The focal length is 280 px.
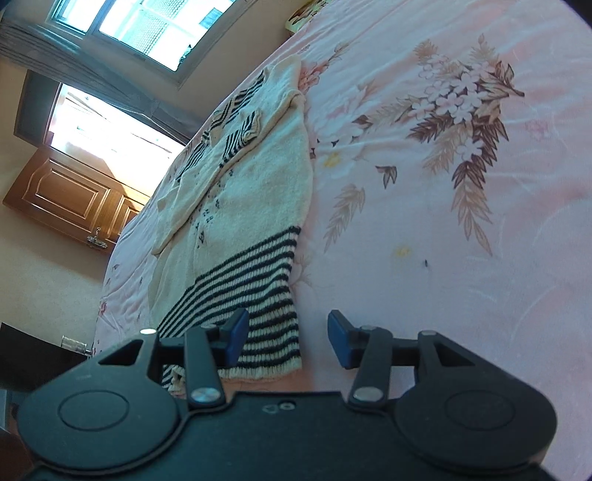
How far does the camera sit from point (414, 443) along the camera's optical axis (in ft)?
0.131

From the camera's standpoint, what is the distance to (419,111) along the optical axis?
171 millimetres

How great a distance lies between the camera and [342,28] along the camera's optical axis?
339 millimetres

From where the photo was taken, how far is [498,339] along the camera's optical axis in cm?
9.3

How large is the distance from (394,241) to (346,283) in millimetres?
41

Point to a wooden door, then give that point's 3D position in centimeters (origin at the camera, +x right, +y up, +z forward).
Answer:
(66, 192), at (-193.3, 51.5, 178.0)

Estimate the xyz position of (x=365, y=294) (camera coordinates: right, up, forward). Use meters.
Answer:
(0.045, -0.025, 0.159)

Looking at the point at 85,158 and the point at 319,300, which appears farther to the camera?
the point at 85,158

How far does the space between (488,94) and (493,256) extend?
0.377 ft

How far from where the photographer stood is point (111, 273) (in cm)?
83.7

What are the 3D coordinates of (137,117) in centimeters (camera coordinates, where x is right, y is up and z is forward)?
(-119.8, 106.1, 175.3)

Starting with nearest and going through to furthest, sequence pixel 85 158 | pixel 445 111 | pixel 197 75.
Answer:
pixel 445 111 → pixel 197 75 → pixel 85 158

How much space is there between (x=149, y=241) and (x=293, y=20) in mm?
1604

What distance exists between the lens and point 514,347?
0.279ft

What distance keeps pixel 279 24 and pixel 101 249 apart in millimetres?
2225

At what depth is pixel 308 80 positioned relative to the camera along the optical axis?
1.092 feet

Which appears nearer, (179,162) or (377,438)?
(377,438)

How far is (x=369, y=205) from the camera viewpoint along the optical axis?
0.589ft

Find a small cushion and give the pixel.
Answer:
(299,14)
